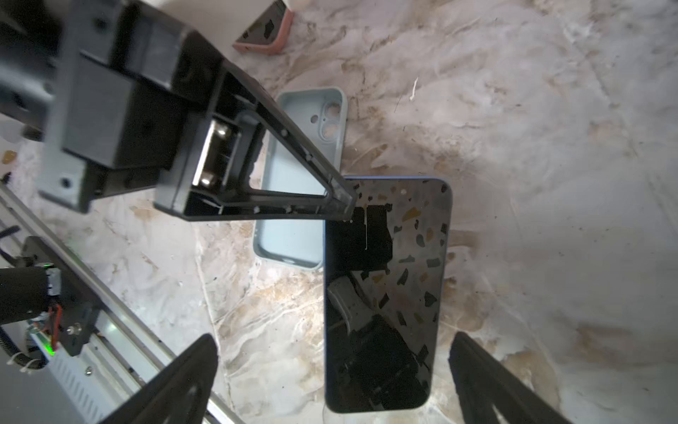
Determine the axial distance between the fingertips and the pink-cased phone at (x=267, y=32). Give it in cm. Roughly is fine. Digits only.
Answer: 23
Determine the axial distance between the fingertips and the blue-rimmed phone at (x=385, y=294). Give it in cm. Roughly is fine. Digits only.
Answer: 4
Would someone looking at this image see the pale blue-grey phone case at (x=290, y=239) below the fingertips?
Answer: no
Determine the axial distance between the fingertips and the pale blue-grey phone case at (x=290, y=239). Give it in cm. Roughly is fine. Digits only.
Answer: 12
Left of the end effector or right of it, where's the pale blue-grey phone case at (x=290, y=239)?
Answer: left
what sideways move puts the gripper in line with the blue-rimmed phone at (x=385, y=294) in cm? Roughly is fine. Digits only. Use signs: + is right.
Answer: +3
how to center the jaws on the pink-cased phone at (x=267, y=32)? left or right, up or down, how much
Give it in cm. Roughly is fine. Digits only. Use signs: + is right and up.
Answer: [-6, +13]
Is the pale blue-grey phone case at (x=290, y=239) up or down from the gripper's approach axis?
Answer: down
